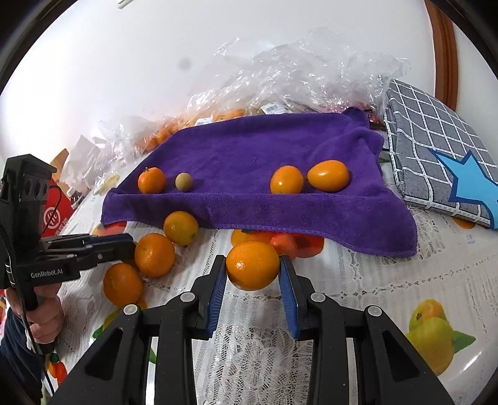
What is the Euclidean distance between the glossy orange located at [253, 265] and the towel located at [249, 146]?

Looks like 23.3 cm.

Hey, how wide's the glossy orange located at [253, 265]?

3.2 cm wide.

